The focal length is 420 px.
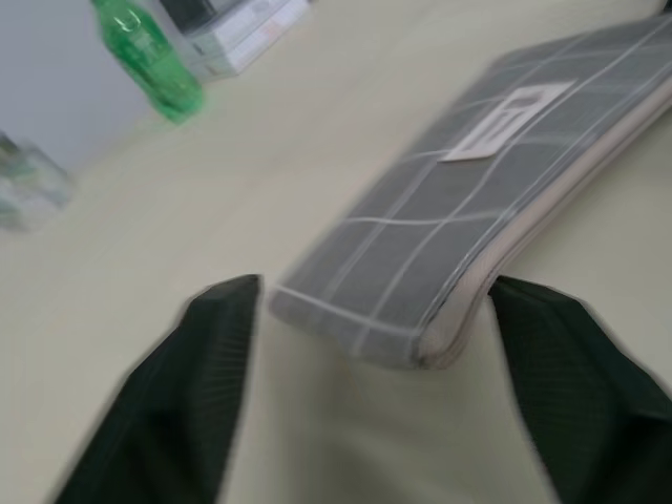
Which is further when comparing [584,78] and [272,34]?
[272,34]

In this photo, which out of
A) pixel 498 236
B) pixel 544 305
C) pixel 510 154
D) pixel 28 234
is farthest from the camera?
pixel 28 234

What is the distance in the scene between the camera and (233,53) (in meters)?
0.512

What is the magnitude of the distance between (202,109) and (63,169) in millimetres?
179

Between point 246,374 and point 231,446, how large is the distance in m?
0.015

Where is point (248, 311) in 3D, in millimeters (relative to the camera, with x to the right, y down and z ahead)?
(-19, 13, 92)

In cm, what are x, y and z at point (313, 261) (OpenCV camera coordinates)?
(-0.9, 0.3, 16.2)

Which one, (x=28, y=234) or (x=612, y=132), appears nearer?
(x=612, y=132)

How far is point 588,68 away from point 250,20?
471 mm

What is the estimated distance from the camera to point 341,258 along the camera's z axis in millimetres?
151

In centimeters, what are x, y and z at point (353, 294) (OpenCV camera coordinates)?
(0.5, 1.2, 12.7)

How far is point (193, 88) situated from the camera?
48.4cm

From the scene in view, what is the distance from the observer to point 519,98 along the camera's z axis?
0.565 feet

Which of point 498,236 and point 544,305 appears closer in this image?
point 544,305

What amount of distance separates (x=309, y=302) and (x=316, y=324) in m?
0.014

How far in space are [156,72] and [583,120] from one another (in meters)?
0.451

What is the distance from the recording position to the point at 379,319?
10.7 cm

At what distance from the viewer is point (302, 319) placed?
5.23 inches

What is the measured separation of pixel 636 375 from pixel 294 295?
10.5cm

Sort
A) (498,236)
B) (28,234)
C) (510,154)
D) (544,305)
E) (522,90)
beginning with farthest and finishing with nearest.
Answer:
(28,234), (522,90), (510,154), (498,236), (544,305)

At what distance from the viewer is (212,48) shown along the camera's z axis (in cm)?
51.1

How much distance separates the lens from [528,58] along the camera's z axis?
200 millimetres

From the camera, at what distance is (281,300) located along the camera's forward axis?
150 millimetres
